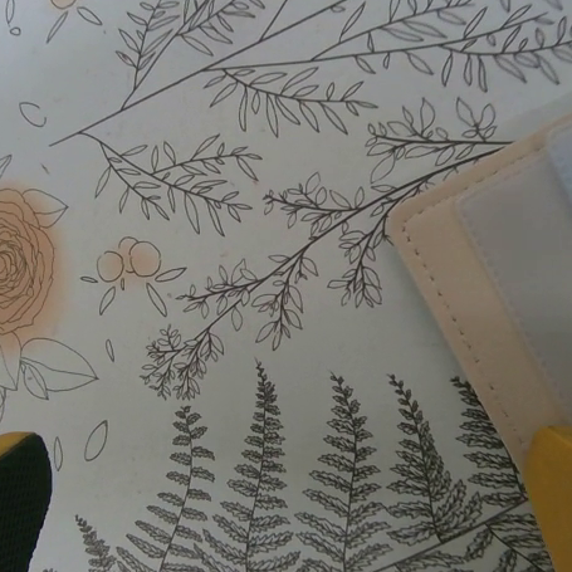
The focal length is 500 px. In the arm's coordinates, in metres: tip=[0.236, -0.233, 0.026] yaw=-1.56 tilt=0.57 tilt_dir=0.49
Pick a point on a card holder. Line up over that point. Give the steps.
Card holder: at (558, 321)
Going straight down, the gripper lands at: (310, 428)
Gap right in the image ≈ 0.051 m
Gap up in the image ≈ 0.024 m
Image right, in the arm's axes = (cos(yaw), sin(yaw)) = (cos(-1.56), sin(-1.56)) = (0.011, -1.000)
Image up, in the arm's axes = (-sin(yaw), cos(yaw)) = (1.000, 0.011)
Move = gap right * image right + gap up * image up = 0.051 * (0.011, -1.000) + 0.024 * (1.000, 0.011) = (0.025, -0.051) m
Target = tip + move = (0.236, -0.233) + (0.025, -0.051) = (0.261, -0.284) m
Length of the move = sqrt(0.025^2 + (-0.051)^2) = 0.057 m
Lined up already (within 0.02 m)? 0.057 >= 0.02, so no
